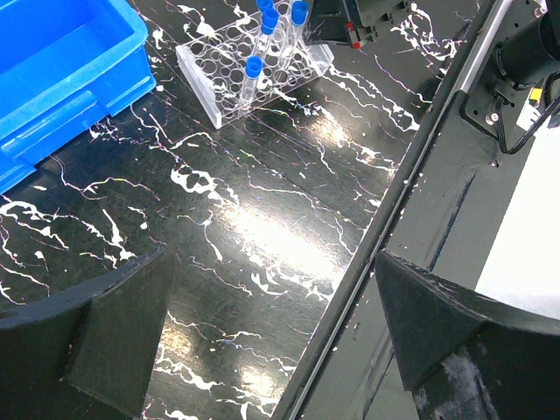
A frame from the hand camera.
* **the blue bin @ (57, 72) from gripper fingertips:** 30.1 cm
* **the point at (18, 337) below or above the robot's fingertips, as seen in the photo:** below
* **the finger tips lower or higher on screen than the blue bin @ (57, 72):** lower
